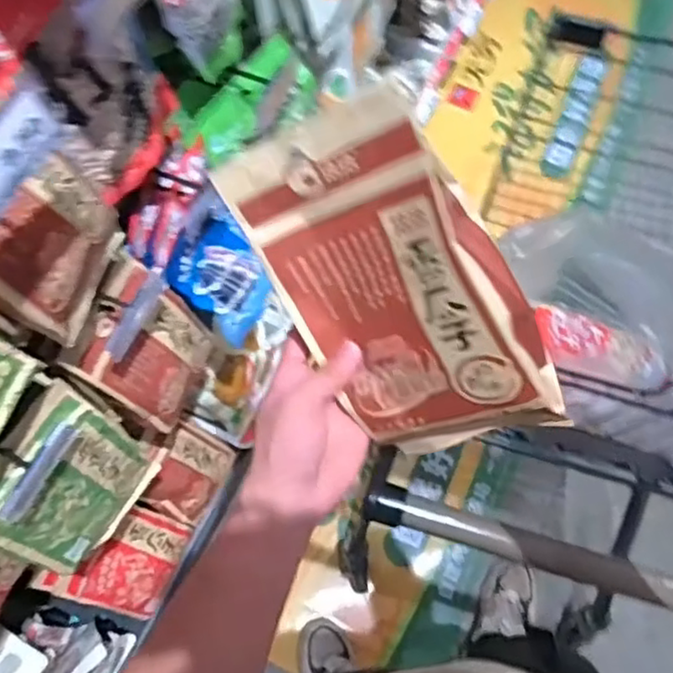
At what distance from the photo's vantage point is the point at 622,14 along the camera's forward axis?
1860mm

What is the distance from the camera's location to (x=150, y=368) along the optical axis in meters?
0.82

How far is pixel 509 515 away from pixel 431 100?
0.94 m

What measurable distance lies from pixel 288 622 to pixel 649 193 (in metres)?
1.09

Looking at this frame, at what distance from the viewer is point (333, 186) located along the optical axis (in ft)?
1.21

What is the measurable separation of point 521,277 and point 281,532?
0.60m

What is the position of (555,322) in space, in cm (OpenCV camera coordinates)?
(31.6, -2.0, 96.6)

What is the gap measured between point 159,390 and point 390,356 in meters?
0.51

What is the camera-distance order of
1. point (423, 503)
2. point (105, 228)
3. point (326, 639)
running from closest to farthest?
point (423, 503) < point (105, 228) < point (326, 639)

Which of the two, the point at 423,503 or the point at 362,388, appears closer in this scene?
the point at 362,388

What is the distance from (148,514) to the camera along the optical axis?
1.09 metres

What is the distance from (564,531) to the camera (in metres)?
1.39

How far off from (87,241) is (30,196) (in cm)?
6.2

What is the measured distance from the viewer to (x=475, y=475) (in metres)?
1.42

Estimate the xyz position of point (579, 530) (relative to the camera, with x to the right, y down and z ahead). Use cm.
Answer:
(50.2, 40.0, 138.0)

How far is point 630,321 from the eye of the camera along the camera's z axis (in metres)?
1.03

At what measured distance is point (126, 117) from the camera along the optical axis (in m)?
0.63

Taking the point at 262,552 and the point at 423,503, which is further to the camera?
the point at 423,503

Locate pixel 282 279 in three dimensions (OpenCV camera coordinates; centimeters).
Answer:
(-3.3, -3.5, 41.0)

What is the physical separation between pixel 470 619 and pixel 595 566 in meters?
0.91

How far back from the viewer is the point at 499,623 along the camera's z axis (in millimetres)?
1217

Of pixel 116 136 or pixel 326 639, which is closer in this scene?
pixel 116 136

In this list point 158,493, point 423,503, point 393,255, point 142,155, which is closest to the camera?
point 393,255
